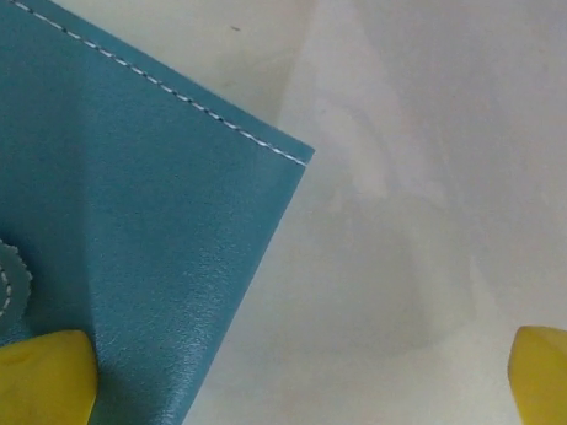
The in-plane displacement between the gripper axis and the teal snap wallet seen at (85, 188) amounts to 39 mm to the left and 32 mm up.
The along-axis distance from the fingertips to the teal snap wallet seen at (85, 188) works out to 8 mm.
